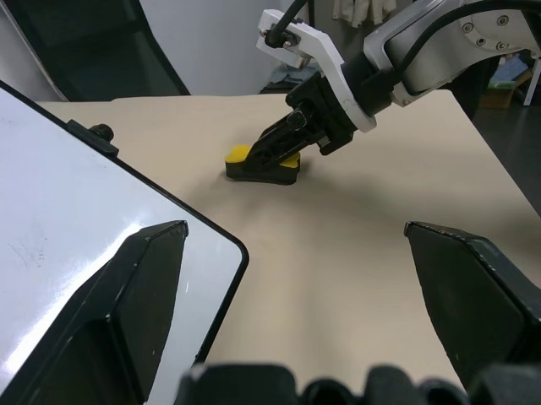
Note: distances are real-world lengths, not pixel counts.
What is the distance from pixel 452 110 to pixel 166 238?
1.622 feet

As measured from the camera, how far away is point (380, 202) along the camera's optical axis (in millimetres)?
300

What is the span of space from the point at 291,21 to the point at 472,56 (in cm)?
12.3

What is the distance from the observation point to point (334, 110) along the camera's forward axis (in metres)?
0.255

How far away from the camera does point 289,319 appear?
8.13 inches

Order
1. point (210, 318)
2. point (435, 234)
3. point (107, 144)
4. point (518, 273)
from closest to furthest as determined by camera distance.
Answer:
point (518, 273), point (435, 234), point (210, 318), point (107, 144)

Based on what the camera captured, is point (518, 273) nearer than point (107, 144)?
Yes

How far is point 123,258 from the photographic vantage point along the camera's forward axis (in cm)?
6.9

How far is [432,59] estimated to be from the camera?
0.224m

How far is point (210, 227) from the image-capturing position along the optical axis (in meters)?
0.213

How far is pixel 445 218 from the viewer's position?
27.7 centimetres

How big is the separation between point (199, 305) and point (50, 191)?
9.8 centimetres

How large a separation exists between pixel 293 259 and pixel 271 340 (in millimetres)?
68

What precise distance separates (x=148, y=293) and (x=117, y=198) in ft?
0.449

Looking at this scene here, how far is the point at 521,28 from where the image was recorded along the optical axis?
0.195m

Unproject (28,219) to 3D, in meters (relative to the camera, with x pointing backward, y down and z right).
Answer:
(-0.158, 0.006, -0.115)

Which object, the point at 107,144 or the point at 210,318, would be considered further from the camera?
the point at 107,144

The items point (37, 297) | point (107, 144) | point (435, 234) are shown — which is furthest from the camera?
point (107, 144)

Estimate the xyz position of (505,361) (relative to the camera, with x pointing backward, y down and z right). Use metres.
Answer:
(-0.062, 0.029, 0.045)

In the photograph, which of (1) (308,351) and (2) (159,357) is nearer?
(2) (159,357)

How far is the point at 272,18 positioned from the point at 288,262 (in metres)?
0.173

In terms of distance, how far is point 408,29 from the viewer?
0.724 ft

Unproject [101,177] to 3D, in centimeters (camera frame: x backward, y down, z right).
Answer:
(-19.5, -1.7, -9.9)
